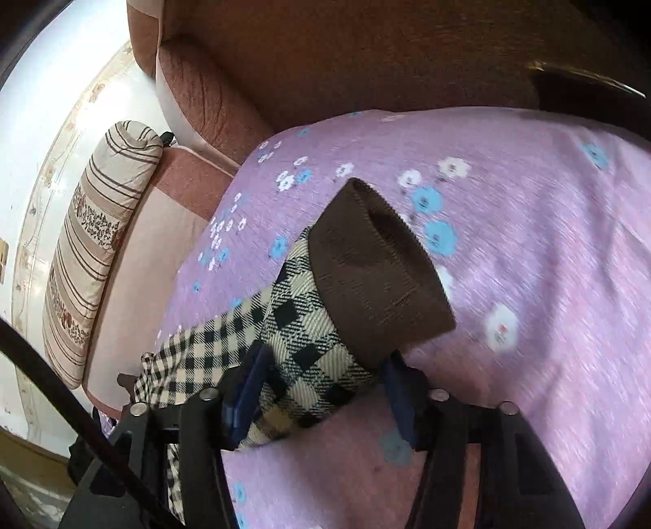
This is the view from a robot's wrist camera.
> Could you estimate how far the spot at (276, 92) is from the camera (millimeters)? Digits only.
350
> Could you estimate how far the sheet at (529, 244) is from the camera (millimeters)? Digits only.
98
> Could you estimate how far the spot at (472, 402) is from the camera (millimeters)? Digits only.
93
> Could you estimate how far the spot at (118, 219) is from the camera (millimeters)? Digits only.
397
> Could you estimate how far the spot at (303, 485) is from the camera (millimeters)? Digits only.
117
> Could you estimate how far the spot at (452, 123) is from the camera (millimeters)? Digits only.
161
